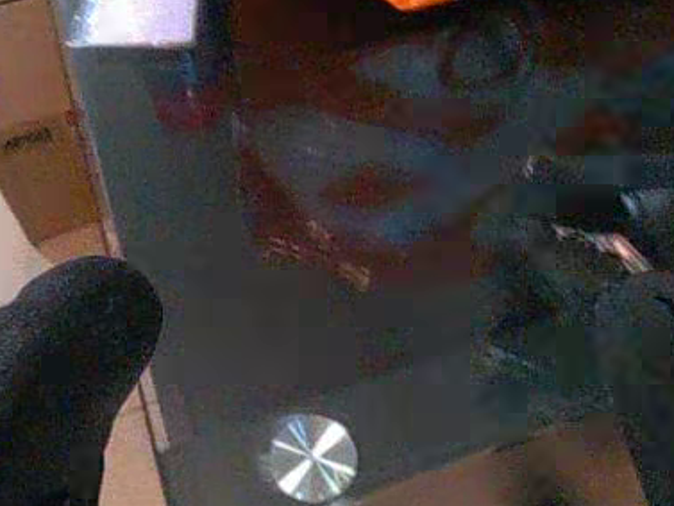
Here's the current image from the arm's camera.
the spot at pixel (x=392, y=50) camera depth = 34.2 cm.
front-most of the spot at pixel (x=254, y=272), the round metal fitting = The round metal fitting.
